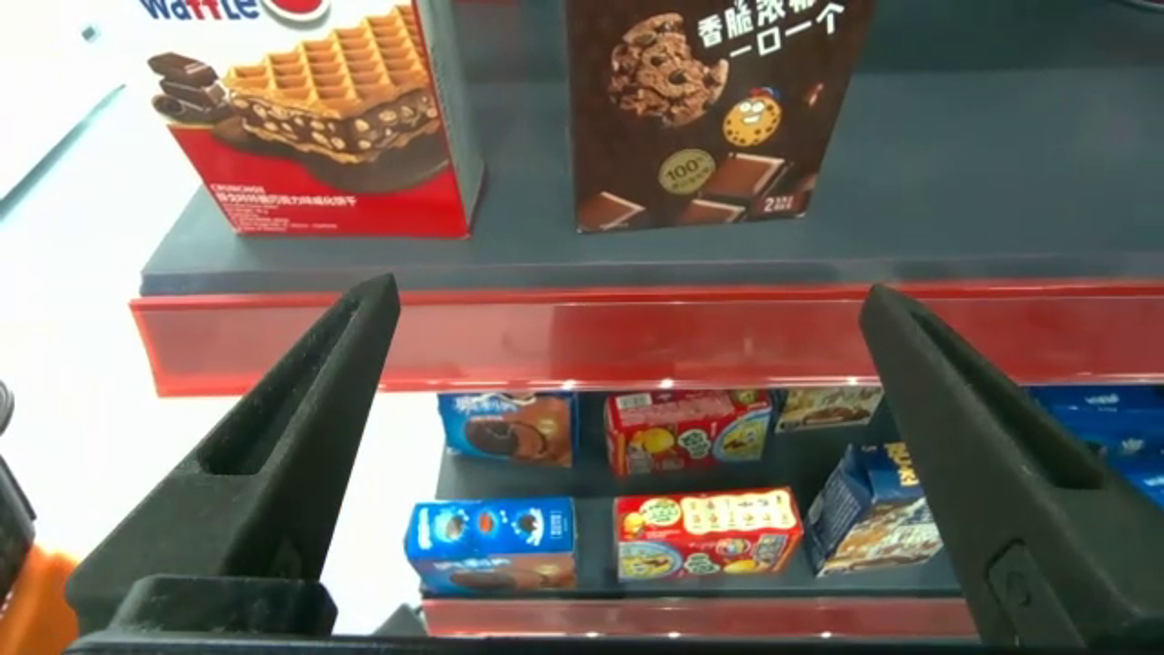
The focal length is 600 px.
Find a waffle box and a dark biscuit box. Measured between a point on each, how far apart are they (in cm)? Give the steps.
Waffle box: at (311, 110), depth: about 18.3 cm
Dark biscuit box: at (717, 110), depth: about 17.5 cm
Gap in the image plane: about 12.3 cm
Depth gap = 18.3 - 17.5 = 0.8 cm
Straight-line distance = sqrt(gap in the image plane^2 + depth gap^2) = sqrt(12.3^2 + 0.8^2) = 12.3 cm
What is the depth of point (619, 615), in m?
0.486
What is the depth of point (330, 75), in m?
0.175
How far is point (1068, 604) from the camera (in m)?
0.071
